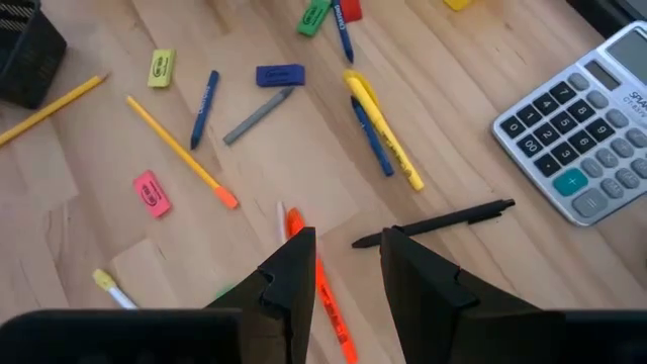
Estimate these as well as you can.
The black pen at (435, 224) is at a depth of 286 millimeters.
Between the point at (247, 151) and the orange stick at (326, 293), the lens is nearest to the orange stick at (326, 293).
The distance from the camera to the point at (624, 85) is 278 millimeters.
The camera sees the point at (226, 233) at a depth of 306 millimeters.
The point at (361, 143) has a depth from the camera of 316 millimeters.
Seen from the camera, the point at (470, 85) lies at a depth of 321 millimeters.
